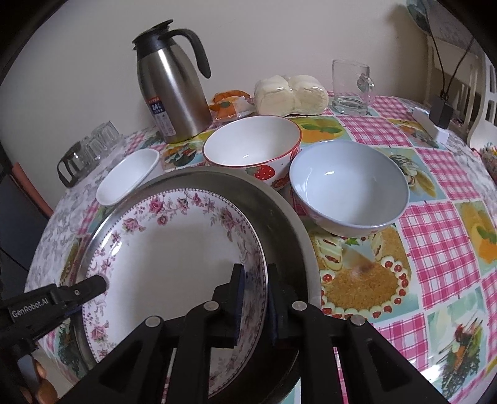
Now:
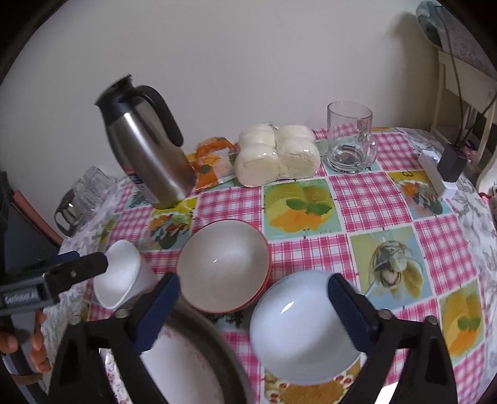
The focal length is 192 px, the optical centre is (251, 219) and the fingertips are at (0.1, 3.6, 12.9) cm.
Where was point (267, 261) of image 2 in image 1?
[298, 134]
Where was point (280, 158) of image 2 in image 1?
[295, 93]
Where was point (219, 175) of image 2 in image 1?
[237, 110]
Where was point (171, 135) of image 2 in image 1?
[201, 67]
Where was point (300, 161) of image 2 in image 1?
[312, 96]
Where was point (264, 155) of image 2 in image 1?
[282, 88]
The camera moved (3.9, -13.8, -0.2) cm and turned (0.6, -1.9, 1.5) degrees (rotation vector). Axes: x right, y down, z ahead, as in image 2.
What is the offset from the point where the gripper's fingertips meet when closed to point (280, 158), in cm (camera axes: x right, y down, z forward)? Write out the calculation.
Match in image 1: (295, 93)
Lens distortion: too large to triangulate
Depth ≈ 29.6 cm
Right of the camera ≈ 4.6 cm
Down from the camera ≈ -9.7 cm
Offset = (right, down, depth) - fingertips = (4.6, -9.7, 29.6) - (0.1, 3.6, 12.9) = (4.5, -13.3, 16.7) cm
Would closing now pinch that exact spot? no
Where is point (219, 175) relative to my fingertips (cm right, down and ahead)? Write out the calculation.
Match in image 1: (237, 110)
Lens distortion: too large to triangulate
Depth ≈ 35.3 cm
Right of the camera ≈ -6.2 cm
Down from the camera ≈ -8.3 cm
Offset = (right, down, depth) - fingertips = (-6.2, -8.3, 35.3) - (0.1, 3.6, 12.9) = (-6.3, -11.9, 22.4) cm
Would closing now pinch that exact spot? no
